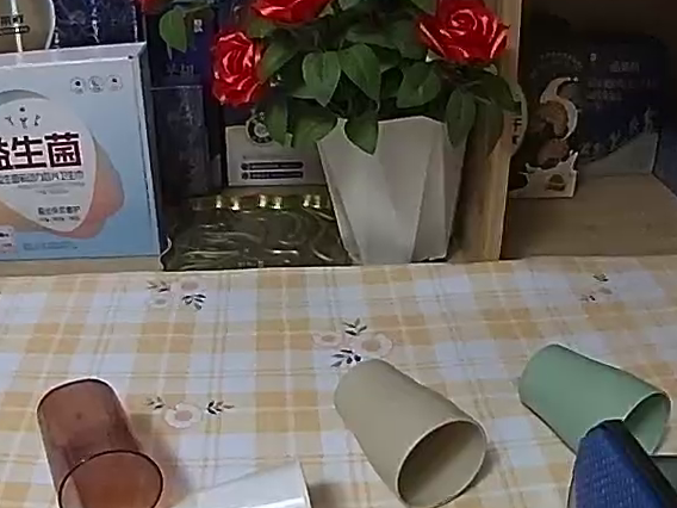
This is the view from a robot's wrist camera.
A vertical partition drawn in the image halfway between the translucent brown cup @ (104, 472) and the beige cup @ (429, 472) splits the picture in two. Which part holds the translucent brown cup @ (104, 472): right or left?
left
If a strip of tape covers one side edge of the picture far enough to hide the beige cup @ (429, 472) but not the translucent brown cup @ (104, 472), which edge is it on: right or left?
right
